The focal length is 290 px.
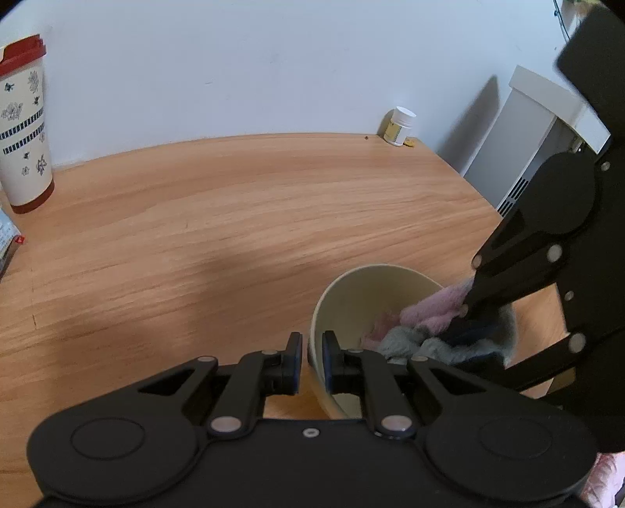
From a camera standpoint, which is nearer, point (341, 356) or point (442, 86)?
point (341, 356)

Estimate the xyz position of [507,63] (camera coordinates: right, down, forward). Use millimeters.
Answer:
(491, -498, 459)

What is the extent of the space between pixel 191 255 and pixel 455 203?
0.38 meters

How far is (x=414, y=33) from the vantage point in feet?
1.12

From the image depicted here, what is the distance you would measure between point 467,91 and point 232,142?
0.53 meters

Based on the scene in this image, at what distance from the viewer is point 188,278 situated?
0.707 ft

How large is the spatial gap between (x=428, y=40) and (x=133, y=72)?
18.05 inches

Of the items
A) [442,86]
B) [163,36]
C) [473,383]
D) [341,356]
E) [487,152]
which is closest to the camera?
[473,383]

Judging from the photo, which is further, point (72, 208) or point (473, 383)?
point (72, 208)

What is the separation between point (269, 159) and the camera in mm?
354

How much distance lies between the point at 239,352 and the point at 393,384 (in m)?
0.14

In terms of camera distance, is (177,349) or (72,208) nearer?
(177,349)

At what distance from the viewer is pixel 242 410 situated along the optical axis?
6.2cm

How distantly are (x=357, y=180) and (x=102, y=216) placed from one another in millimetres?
308

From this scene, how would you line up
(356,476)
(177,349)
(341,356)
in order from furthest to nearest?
(177,349), (341,356), (356,476)

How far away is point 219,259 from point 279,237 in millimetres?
62

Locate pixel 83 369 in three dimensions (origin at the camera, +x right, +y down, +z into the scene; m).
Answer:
(-0.155, 0.072, 0.143)

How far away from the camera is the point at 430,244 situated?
0.32 meters

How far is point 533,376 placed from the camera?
11.7 centimetres

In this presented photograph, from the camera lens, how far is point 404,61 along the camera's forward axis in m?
0.38

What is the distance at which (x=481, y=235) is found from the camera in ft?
1.22

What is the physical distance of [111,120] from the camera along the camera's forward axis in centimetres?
25.6

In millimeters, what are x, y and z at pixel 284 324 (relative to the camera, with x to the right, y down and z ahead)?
(-19, 46, 212)
